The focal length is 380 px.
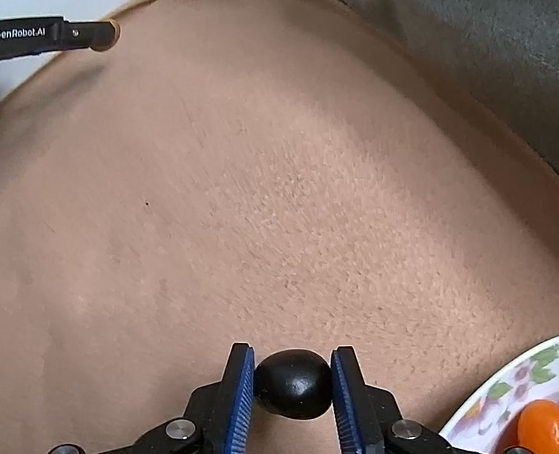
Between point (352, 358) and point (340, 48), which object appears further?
point (340, 48)

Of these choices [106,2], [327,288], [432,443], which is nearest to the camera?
[432,443]

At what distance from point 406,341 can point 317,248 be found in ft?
0.206

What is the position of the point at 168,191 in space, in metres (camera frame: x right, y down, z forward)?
(-0.066, -0.022, 0.221)

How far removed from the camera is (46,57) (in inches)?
12.09

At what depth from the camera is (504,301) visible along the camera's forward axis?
6.21 inches

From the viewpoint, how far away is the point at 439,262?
0.173m

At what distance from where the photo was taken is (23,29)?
0.498 ft

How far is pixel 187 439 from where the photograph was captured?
71 millimetres

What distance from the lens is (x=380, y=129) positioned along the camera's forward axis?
209mm

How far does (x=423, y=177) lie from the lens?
0.192m

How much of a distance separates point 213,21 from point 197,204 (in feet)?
0.577

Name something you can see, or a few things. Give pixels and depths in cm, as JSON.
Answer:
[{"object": "small black fruit", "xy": [293, 393], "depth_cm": 10.8}, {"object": "small orange fruit", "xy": [543, 430], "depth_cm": 10.6}, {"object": "floral plate", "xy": [540, 365], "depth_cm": 12.1}]

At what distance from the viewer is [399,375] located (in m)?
0.156

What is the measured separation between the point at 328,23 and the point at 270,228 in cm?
16.6

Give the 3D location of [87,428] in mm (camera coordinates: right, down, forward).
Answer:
(-107, 108, 169)

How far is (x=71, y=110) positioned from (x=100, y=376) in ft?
0.714

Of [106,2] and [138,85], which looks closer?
[138,85]
